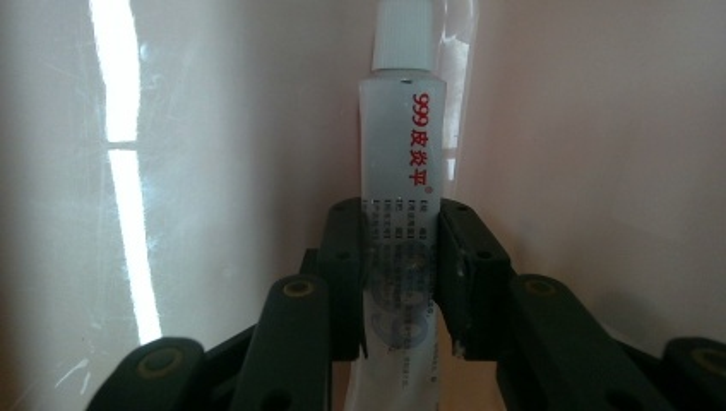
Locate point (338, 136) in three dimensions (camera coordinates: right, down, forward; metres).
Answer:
(-0.006, -0.018, 0.095)

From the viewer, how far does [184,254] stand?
10.4 centimetres

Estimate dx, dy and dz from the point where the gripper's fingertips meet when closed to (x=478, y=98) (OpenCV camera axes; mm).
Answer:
(28, -42, 11)

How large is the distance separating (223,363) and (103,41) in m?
0.08

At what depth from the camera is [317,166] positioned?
113mm

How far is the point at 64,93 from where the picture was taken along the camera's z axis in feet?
0.29

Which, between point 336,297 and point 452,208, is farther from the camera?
point 452,208

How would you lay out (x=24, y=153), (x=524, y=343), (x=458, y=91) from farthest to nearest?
(x=458, y=91)
(x=24, y=153)
(x=524, y=343)

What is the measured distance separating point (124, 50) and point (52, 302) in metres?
0.07

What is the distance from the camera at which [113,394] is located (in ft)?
0.17

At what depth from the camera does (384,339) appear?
10.0 centimetres

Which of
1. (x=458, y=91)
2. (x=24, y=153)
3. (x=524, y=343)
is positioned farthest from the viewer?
(x=458, y=91)

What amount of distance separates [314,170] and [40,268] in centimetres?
7.5

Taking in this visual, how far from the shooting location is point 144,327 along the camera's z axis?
4.10 inches

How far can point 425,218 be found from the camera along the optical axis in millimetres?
95

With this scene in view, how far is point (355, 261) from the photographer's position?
2.98 inches

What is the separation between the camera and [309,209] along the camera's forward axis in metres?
0.11

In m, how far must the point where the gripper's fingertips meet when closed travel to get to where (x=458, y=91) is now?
0.05

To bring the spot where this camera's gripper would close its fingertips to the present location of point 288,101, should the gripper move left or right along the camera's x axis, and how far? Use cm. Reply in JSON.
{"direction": "left", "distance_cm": 3.1}

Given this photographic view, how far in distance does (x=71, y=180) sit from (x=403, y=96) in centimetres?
8.5

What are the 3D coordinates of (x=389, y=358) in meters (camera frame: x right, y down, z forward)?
(0.008, 0.042, 0.101)

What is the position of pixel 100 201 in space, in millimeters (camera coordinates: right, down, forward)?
(-67, -1, 95)

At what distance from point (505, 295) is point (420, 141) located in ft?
0.13

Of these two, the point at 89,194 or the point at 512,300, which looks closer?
the point at 512,300

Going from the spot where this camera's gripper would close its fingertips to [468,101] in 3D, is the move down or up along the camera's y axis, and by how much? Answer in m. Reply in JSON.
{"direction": "up", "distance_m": 0.041}

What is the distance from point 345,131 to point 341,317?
45 millimetres
